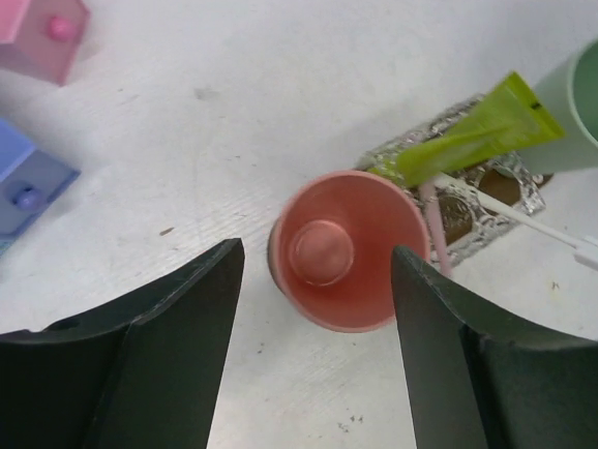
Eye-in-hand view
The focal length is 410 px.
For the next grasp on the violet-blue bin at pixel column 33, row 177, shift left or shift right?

left

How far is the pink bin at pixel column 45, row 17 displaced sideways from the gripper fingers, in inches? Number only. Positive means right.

-8.4

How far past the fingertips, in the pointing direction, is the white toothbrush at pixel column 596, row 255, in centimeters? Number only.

5.5

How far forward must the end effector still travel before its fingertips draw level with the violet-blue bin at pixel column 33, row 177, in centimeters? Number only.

12.1

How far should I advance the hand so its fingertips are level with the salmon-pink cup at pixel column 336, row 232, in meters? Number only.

0.122

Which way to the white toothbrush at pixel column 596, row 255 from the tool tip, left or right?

right

